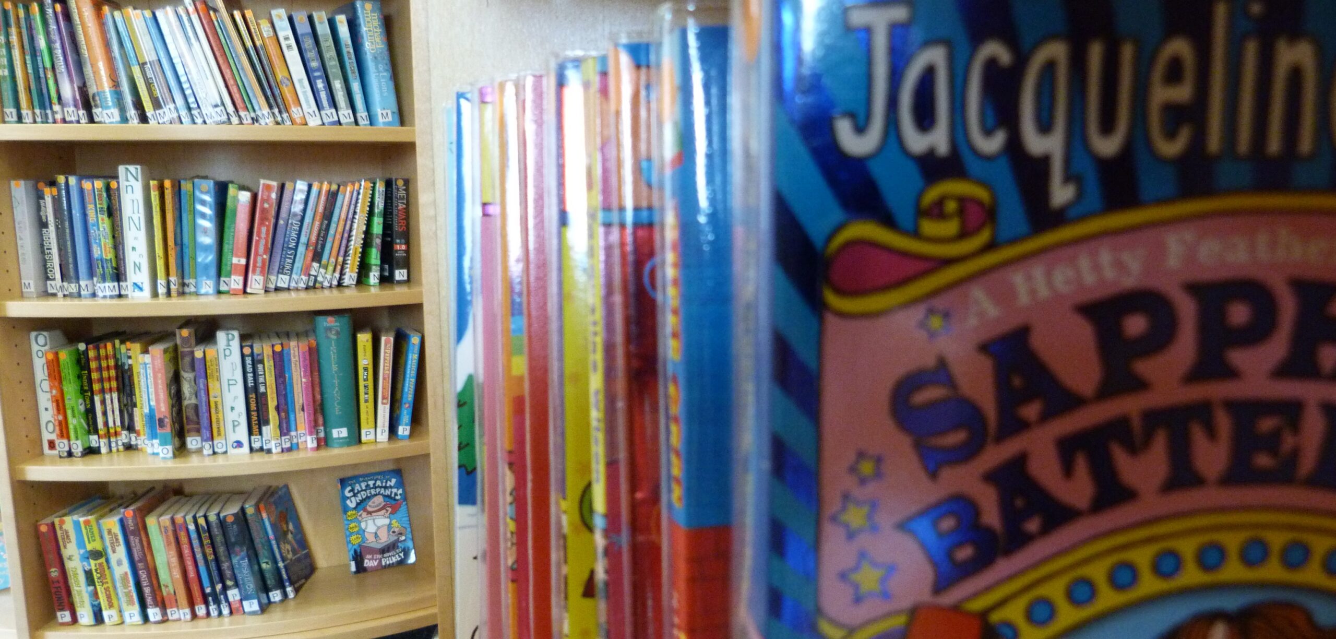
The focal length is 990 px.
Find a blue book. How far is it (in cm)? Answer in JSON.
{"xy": [79, 234], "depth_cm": 157.7}
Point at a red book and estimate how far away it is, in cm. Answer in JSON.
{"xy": [190, 559], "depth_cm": 165.4}
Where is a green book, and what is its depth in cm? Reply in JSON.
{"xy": [337, 380], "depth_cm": 166.5}
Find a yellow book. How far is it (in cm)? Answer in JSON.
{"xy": [271, 399], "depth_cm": 164.5}
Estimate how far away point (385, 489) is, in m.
1.801
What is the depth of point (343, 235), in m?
1.653
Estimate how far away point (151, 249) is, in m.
1.573
